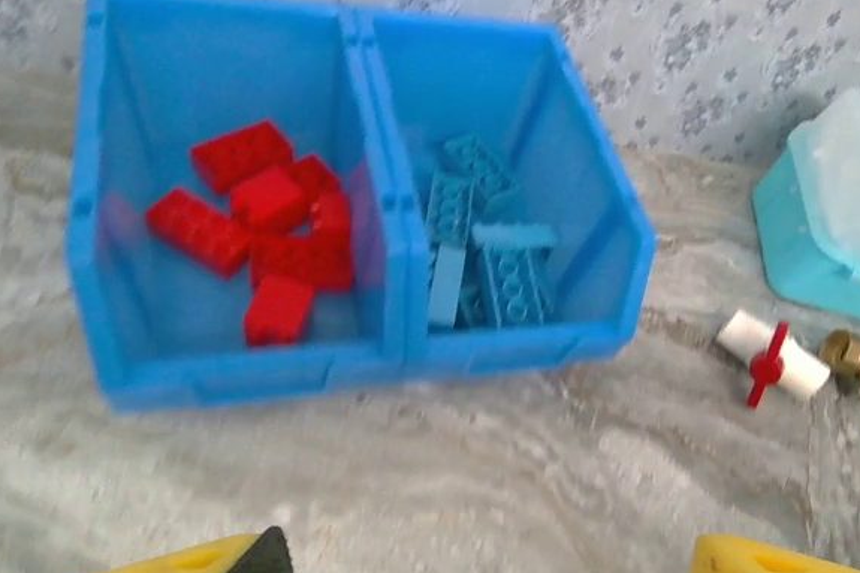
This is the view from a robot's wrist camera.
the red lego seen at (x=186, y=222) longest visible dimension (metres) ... 0.067
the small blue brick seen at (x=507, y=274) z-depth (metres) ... 0.389
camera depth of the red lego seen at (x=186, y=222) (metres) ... 0.378
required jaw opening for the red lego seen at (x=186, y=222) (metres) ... 0.034
